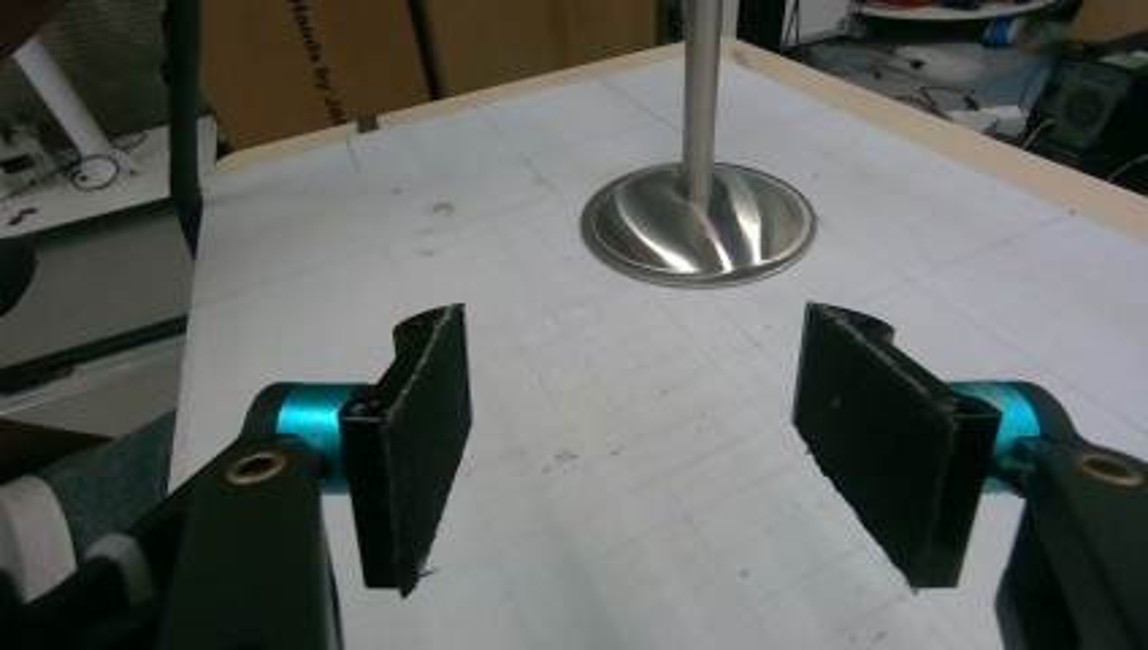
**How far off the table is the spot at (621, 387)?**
0.000 m

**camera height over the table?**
0.204 m

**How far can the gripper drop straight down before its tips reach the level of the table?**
0.126 m

